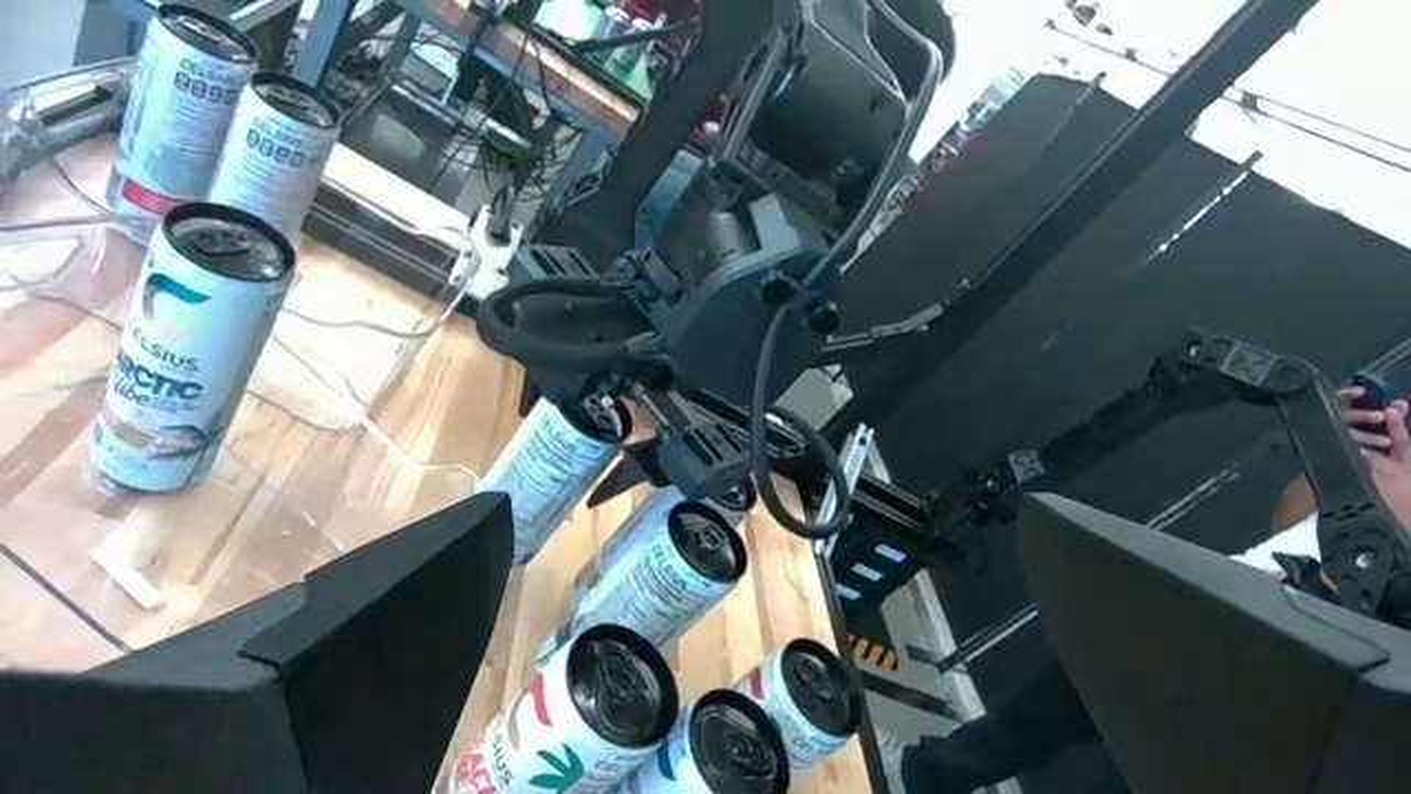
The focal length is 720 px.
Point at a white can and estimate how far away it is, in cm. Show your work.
Position in the image: (796, 684)
Edges: (774, 653), (838, 748)
Apparent size = sqrt((838 - 774)^2 + (748 - 653)^2) = 115 px
True size: about 5.4 cm
Distance = focal length * true size / apparent size = 720 * 5.4 / 115 = 33.8 cm
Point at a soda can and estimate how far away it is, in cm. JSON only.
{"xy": [199, 56], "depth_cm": 42.9}
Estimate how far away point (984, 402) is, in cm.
269.4
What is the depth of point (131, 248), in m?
0.49
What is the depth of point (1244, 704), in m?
0.07
